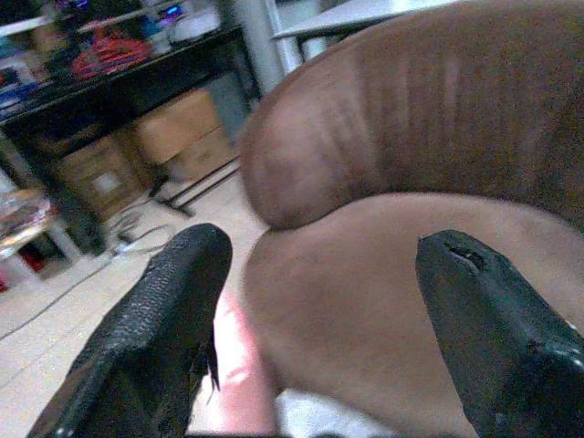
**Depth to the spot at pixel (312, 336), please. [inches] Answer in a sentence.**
Along the camera's viewing axis, the spot at pixel (312, 336) is 22.8 inches out.

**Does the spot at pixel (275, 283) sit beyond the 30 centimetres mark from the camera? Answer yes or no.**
Yes.

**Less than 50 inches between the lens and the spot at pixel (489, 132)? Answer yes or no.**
Yes.

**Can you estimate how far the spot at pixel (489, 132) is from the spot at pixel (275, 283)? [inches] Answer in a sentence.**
The actual distance between the spot at pixel (275, 283) and the spot at pixel (489, 132) is close to 19.5 inches.

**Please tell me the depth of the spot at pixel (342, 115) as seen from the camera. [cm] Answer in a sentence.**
The spot at pixel (342, 115) appears at a camera distance of 81.6 centimetres.

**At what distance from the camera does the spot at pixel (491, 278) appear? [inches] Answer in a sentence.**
The z-distance from the camera to the spot at pixel (491, 278) is 2.8 inches.

